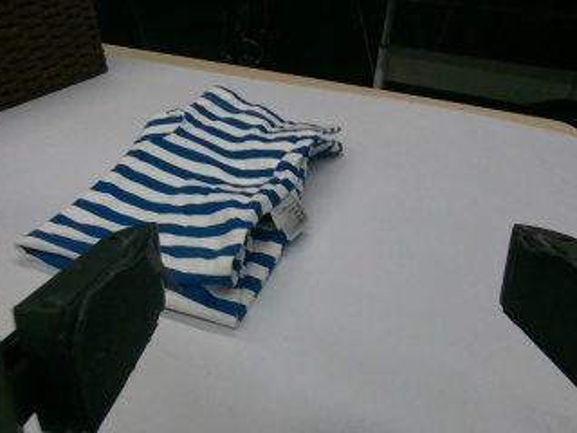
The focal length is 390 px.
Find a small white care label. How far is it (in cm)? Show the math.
Pixel: (287, 213)
Edge pixels: (279, 203), (303, 228)
Size in the image = √((303 - 279)² + (228 - 203)²) = 35 px
True size ≈ 2.3 cm
Depth = focal length × true size / size in the image = 390 × 2.3 / 35 = 25.6 cm
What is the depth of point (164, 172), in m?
0.287
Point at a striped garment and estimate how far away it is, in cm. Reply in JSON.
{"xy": [213, 166], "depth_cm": 29.0}
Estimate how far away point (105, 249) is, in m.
0.077
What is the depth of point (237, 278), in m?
0.209
